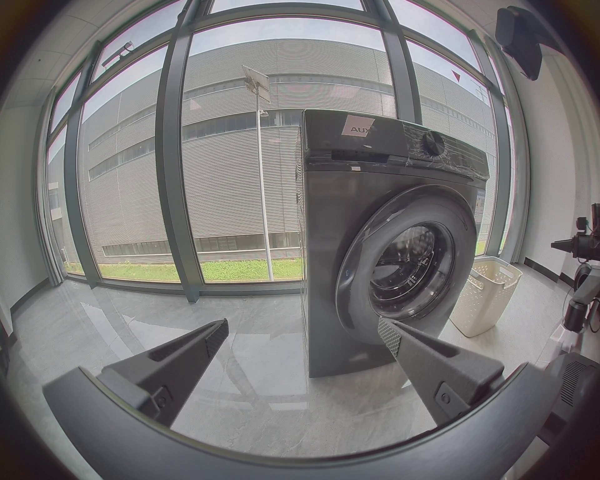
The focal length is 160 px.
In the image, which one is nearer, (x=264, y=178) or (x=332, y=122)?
(x=332, y=122)

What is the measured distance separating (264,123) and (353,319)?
1032mm

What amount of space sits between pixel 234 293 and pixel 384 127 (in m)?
1.166

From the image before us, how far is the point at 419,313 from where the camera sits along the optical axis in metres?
0.448

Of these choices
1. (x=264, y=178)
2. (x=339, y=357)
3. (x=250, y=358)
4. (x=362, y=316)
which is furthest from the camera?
(x=264, y=178)

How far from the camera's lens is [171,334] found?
0.688 meters

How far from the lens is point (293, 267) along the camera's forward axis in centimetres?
110.3

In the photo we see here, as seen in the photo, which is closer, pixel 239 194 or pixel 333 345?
pixel 333 345

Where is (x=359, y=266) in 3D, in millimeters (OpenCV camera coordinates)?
(126, 56, 327)

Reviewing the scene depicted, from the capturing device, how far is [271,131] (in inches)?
32.58

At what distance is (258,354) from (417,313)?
67.4cm

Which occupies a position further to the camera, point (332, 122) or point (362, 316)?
point (362, 316)

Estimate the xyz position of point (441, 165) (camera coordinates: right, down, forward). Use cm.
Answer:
(33.4, -17.5, 28.4)

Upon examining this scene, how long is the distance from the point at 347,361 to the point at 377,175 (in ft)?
1.952

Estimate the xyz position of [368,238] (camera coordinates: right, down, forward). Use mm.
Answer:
(141, -2, 320)

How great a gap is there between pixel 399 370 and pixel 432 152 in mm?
783

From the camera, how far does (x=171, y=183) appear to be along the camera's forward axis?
770 mm

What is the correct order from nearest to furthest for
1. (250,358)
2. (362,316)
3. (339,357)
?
(362,316) < (339,357) < (250,358)

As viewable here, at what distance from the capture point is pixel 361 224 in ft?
1.084

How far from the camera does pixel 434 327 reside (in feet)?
1.596

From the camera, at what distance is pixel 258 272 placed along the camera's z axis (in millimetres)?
1105

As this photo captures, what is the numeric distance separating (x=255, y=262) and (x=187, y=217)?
1.789ft

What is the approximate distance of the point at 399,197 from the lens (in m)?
0.314
